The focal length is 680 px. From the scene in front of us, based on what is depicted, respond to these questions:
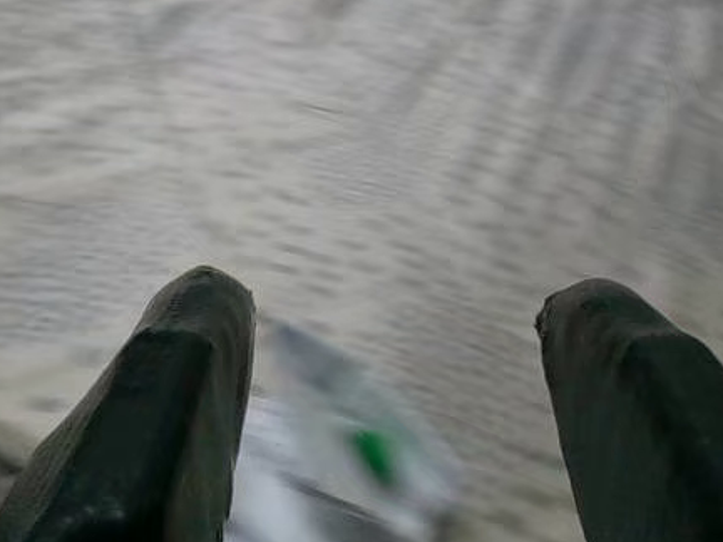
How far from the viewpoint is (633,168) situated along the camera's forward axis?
0.357 meters

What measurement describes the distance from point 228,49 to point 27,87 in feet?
0.371

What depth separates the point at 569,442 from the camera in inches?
3.70

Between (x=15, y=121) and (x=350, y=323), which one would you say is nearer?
(x=350, y=323)

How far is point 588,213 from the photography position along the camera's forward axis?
1.076 ft

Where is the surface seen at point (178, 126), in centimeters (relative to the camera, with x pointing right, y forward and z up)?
(-9.3, 34.7, 7.4)

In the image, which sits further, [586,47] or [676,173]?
[586,47]

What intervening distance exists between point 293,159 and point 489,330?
131mm

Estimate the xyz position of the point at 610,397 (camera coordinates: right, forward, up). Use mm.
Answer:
(28, 79, -14)

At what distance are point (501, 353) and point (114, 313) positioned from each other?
0.148m

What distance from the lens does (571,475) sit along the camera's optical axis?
9.4cm

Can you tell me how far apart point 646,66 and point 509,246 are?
0.210m

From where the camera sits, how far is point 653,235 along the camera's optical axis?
32.2 cm

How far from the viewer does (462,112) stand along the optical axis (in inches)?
14.85

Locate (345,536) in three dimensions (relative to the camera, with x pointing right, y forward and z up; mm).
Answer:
(-4, 186, -72)

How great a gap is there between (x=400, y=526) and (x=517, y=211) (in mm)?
175

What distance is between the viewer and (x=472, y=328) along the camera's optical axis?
0.887ft

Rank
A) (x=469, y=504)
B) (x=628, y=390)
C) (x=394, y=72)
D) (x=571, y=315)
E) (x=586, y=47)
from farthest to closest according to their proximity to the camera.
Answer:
(x=586, y=47)
(x=394, y=72)
(x=469, y=504)
(x=571, y=315)
(x=628, y=390)

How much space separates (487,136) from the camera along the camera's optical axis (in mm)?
364

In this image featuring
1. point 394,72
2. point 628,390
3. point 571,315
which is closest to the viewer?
point 628,390

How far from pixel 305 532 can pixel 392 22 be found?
0.350m

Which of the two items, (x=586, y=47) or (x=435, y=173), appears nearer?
(x=435, y=173)

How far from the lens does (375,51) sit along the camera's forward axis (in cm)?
41.6
